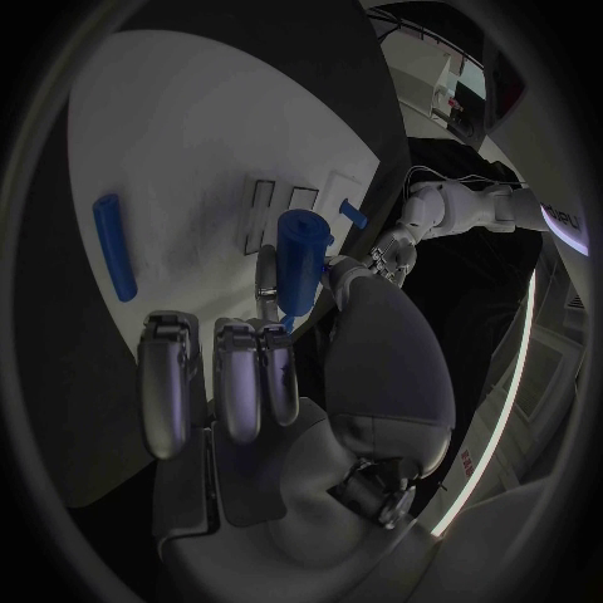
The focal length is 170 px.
pixel column 243, row 127 depth (from camera): 8.5 cm
pixel column 225, row 249 depth estimate: 13.7 cm
pixel column 176, row 270 distance from viewpoint: 10.9 cm
additional distance pixel column 231, row 313 beyond pixel column 171, row 170: 12.0 cm
pixel column 231, row 313 → pixel column 171, row 170 length: 14.0 cm
shallower of pixel column 392, row 132 and pixel column 313, row 142: pixel column 313, row 142
